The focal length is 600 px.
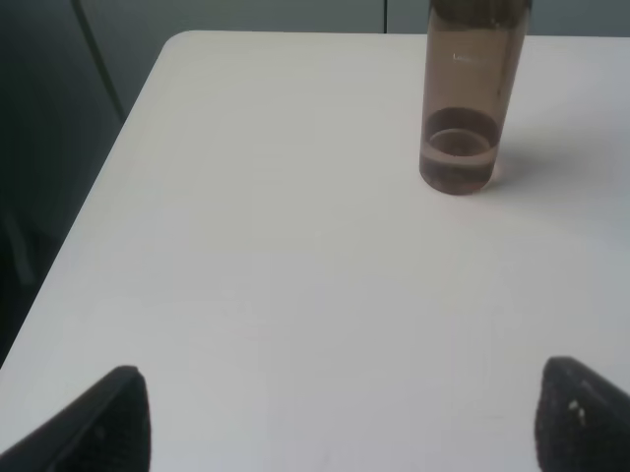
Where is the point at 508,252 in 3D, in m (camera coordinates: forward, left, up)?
(0.462, -0.149, -0.015)

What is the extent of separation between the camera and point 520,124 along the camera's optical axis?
1.823 feet

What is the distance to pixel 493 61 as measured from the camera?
15.87 inches

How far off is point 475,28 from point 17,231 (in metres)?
1.12

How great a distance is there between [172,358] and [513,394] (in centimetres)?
22.8

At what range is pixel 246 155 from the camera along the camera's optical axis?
548 millimetres

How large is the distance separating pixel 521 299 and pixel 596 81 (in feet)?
0.92

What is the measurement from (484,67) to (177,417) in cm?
30.8

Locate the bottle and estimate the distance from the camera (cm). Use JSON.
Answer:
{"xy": [468, 98], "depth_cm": 42.8}

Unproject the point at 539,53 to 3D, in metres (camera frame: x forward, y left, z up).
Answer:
(0.623, -0.233, 0.185)

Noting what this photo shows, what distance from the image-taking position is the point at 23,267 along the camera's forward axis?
1.27 meters

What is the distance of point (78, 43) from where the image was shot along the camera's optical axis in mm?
855

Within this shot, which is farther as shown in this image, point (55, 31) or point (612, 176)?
point (55, 31)

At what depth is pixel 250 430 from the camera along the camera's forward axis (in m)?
0.38

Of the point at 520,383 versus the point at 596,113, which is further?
the point at 596,113

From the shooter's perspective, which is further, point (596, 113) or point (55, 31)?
point (55, 31)

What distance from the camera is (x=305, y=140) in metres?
0.56

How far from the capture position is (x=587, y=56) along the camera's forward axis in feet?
2.02
